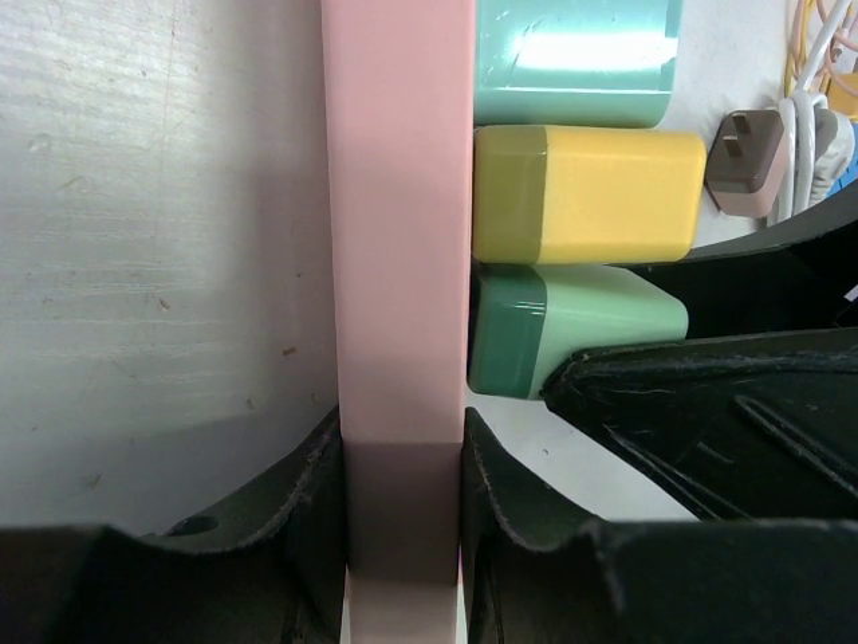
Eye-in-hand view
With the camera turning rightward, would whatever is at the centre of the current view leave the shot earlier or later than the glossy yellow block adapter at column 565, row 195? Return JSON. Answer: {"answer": "earlier"}
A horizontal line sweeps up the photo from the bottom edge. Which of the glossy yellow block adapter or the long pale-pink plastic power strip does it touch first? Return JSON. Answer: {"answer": "the glossy yellow block adapter"}
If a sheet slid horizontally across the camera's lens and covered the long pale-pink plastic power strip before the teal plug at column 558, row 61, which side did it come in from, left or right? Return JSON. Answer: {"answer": "left"}
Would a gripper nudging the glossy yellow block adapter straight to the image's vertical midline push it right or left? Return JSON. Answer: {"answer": "left"}
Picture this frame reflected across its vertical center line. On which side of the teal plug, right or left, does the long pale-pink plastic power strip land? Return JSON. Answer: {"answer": "right"}
